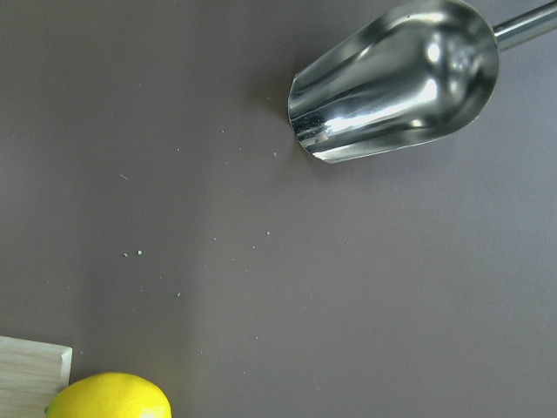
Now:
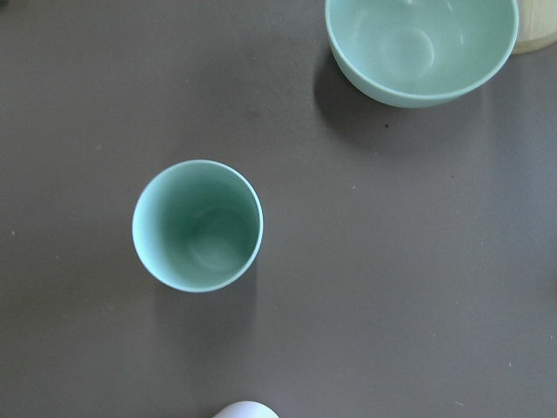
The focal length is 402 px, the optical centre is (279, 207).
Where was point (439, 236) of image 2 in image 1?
[134, 15]
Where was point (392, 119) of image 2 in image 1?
out of view
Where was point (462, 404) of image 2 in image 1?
[125, 175]
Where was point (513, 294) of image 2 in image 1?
[195, 85]
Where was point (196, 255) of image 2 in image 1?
out of view
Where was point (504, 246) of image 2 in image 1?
[196, 37]
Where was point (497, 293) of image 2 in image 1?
[179, 81]
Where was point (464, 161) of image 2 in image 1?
out of view
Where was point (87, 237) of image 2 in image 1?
out of view
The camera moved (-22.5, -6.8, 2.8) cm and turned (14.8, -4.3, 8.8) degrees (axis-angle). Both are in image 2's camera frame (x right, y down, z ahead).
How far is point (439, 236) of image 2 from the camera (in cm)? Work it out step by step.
Same point in image 1: (134, 15)
Lens distortion: small
Without the rotation = (134, 15) rotated by (-14.8, 4.3, -8.8) degrees = (159, 153)
Disparity in x = 159 - 439 = -280 px
Pixels from centre = 159 - 279 = -120 px
Depth = (focal length · move right - pixels from centre · move ahead) / disparity = (402 · (-22.5) - (-120) · 2.8) / (-280) = (-9045 - (-336)) / (-280) = -8709 / (-280) = 31.1 cm
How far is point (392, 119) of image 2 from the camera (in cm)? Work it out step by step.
Same point in image 1: out of view, so can't triangulate
Estimated depth ≈ 32.8 cm
